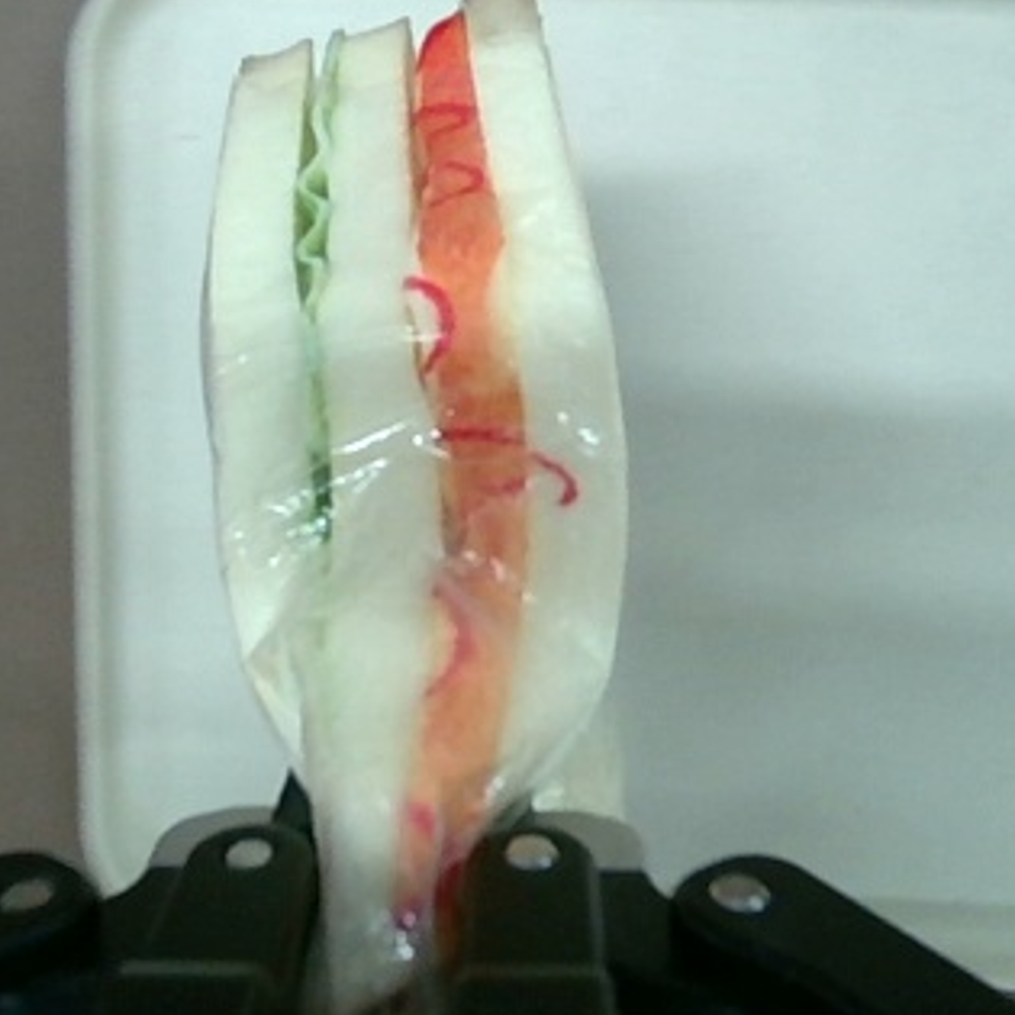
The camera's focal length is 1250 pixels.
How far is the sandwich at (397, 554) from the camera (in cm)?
13.3
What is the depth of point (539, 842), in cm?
11.9
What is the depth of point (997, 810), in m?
0.34
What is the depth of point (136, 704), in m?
0.34
